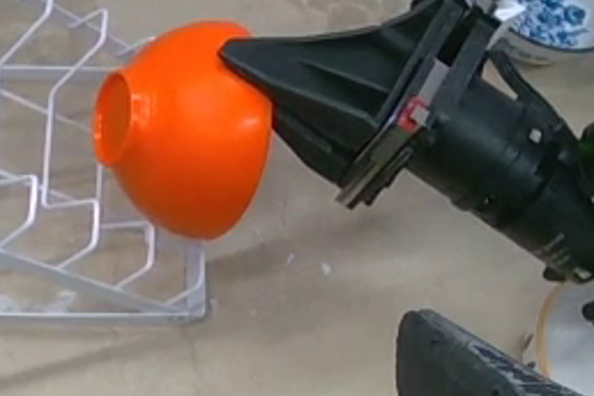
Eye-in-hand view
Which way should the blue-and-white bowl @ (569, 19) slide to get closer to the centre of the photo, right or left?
left
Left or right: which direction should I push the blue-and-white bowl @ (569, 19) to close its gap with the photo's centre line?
left
